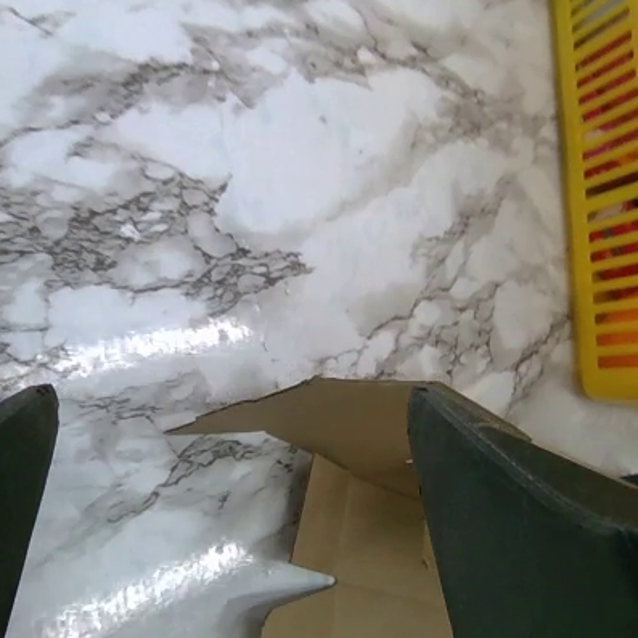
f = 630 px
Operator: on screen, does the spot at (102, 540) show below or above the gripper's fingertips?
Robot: below
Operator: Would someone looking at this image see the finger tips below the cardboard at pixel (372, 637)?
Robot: no
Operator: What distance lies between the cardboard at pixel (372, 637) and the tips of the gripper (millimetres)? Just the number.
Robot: 188
